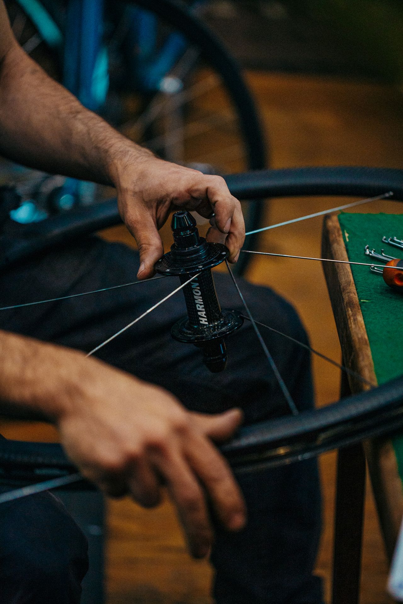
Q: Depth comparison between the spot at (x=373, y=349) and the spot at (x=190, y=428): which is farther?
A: the spot at (x=373, y=349)
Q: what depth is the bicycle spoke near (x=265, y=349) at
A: 793 mm
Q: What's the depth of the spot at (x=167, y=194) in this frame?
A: 997 mm
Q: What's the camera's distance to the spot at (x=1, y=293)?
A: 1110 mm
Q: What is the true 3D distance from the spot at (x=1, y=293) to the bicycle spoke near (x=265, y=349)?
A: 444 mm
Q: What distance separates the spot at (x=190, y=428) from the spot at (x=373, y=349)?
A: 242 mm
